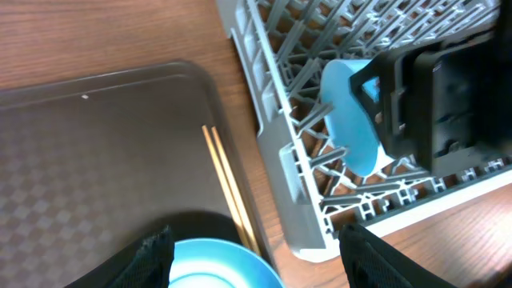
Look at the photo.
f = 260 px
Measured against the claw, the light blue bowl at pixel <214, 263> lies left.
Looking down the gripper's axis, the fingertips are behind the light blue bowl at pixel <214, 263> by 12.8 centimeters.
